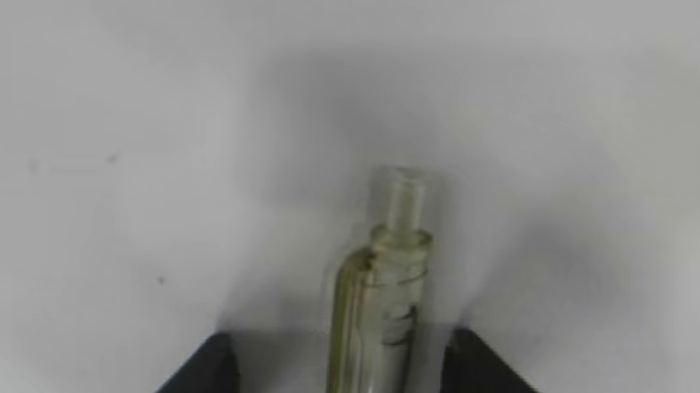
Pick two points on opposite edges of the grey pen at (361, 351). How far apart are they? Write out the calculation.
True size ≈ 1.4 cm
Endpoints: (330, 346), (408, 360)
Apparent size = sqrt((408 - 330)^2 + (360 - 346)^2) = 79 px
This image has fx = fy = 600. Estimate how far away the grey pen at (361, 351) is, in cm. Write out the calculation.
Distance = focal length * true size / apparent size = 600 * 1.4 / 79 = 10.6 cm
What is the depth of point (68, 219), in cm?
10.9
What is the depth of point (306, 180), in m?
0.105
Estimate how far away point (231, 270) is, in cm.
11.2
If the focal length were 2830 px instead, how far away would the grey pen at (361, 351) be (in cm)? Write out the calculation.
Distance = focal length * true size / apparent size = 2830 * 1.4 / 79 = 50.2 cm
